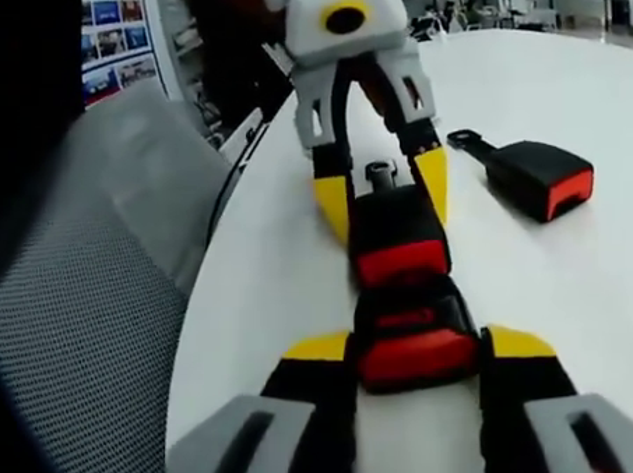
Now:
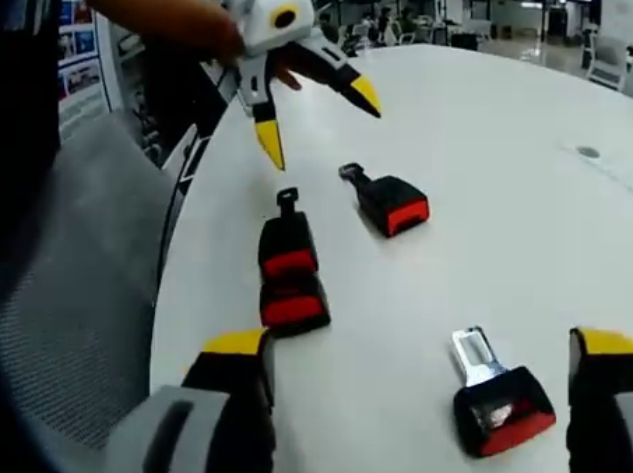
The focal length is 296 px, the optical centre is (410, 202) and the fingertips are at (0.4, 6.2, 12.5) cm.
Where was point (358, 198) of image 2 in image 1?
[486, 171]
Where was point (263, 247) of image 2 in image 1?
[354, 234]
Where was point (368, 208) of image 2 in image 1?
[508, 183]
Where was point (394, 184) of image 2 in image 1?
[540, 151]
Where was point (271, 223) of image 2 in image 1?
[363, 203]
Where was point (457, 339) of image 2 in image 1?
out of view
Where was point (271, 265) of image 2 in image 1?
[373, 265]
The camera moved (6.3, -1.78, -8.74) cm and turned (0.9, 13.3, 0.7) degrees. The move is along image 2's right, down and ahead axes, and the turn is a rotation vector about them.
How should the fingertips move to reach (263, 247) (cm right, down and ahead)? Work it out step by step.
In image 1: (354, 234)
Lens distortion: too large to triangulate
Estimated depth ≈ 22.4 cm
Right of the camera ≈ -12.3 cm
Down from the camera ≈ 3.8 cm
Offset = (right, down, depth) - fingertips = (-12.3, 3.8, 22.4) - (0.4, 6.2, 12.5) = (-12.7, -2.4, 9.9) cm
Would the fingertips close on that exact spot? no
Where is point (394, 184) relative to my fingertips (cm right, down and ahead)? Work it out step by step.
In image 1: (540, 151)
Lens distortion: too large to triangulate
Estimated depth ≈ 29.8 cm
Right of the camera = (x - centre x) * depth / focal length = (394 - 410) * 29.8 / 296 = -1.6 cm
Down from the camera = (y - centre y) * depth / focal length = (184 - 202) * 29.8 / 296 = -1.8 cm
Offset = (right, down, depth) - fingertips = (-1.6, -1.8, 29.8) - (0.4, 6.2, 12.5) = (-2.0, -8.0, 17.3) cm
Would the fingertips close on that exact spot? no
